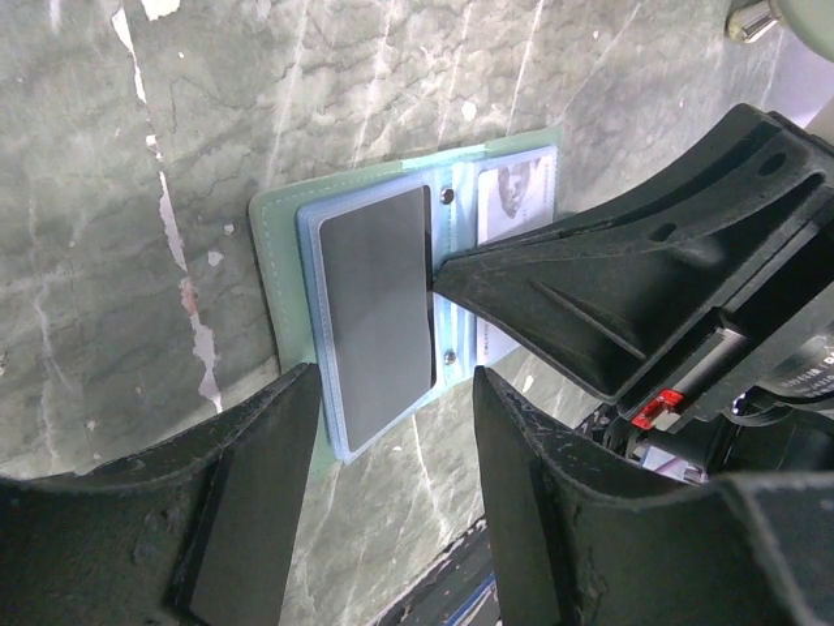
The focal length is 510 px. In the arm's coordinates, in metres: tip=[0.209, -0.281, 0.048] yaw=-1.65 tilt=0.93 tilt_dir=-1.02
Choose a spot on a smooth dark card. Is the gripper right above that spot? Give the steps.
Smooth dark card: at (375, 307)
Going straight down, the gripper lands at: (345, 347)
Offset right in the picture: about 0.015 m
Offset up in the picture: about 0.010 m
Picture right, in the arm's axes = (cos(yaw), sin(yaw)) = (cos(-1.65), sin(-1.65)) = (-0.079, -0.997)
Picture up, in the arm's axes = (-sin(yaw), cos(yaw)) = (0.997, -0.079)
Move = offset right * picture right + offset up * picture up = 0.015 * (-0.079, -0.997) + 0.010 * (0.997, -0.079) = (0.009, -0.016) m
Goal = tip + move = (0.209, -0.281) + (0.009, -0.016) = (0.218, -0.297) m
Length of the move = sqrt(0.009^2 + (-0.016)^2) = 0.018 m
Lined up (within 0.02 m)? 0.018 < 0.02, so yes
